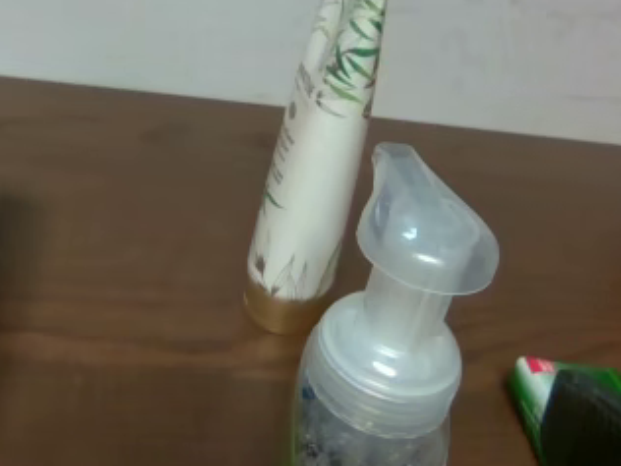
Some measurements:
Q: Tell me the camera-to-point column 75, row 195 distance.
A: 42.5 centimetres
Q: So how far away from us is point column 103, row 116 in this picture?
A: 53.1 centimetres
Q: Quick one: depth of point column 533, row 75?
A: 65.0 centimetres
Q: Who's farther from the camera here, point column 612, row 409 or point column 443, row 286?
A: point column 443, row 286
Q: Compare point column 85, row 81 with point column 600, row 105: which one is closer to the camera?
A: point column 85, row 81
